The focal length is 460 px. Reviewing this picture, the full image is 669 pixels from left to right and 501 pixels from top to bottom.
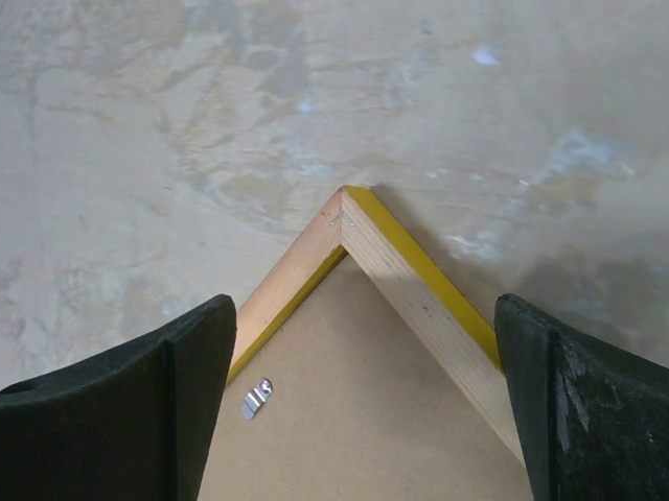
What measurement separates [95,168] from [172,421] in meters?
0.218

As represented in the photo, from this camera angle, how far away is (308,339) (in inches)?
7.59

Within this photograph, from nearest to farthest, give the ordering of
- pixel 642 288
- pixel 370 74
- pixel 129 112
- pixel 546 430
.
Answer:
pixel 546 430 < pixel 642 288 < pixel 370 74 < pixel 129 112

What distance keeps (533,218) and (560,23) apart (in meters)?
0.061

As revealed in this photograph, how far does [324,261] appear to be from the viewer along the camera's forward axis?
0.175 meters

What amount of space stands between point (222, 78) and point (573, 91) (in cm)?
15.3

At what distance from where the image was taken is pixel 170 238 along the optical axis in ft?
0.797

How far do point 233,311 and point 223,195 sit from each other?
86mm

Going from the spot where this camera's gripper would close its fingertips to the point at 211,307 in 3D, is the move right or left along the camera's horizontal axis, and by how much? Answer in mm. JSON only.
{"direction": "left", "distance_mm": 45}

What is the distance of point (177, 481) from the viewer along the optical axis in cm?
10.7

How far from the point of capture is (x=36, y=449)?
0.207 ft

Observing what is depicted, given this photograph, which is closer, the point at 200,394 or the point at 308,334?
the point at 200,394

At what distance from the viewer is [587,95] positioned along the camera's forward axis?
134mm

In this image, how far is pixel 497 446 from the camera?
0.151m

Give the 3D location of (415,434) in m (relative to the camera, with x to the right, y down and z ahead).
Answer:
(0.031, 0.070, 0.168)

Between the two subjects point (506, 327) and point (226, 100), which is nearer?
point (506, 327)

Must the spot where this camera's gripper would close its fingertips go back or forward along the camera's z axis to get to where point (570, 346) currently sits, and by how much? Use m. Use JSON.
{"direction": "back", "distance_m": 0.056}

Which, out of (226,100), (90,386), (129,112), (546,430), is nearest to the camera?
(90,386)

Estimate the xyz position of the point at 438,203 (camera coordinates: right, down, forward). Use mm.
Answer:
(38, -17, 162)

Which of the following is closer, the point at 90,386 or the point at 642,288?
the point at 90,386

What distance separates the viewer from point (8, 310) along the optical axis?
34.5 cm

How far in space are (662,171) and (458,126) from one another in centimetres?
6.4

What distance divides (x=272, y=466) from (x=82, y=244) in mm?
180

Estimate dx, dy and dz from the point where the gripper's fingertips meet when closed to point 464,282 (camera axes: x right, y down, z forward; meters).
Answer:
(0.036, -0.006, 0.009)

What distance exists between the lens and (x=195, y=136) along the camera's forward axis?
22.8 cm

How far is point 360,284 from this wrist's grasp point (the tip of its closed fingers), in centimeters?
2.8

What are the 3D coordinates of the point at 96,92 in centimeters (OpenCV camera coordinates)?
(-13.6, -9.1, 27.2)
